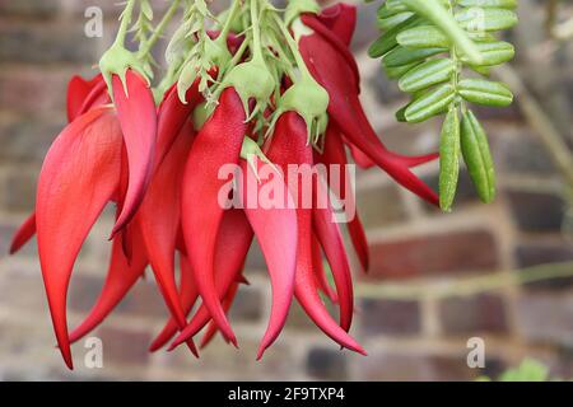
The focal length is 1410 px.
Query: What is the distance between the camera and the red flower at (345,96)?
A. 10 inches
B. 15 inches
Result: B
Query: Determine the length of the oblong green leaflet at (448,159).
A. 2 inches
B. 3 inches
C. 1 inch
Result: C
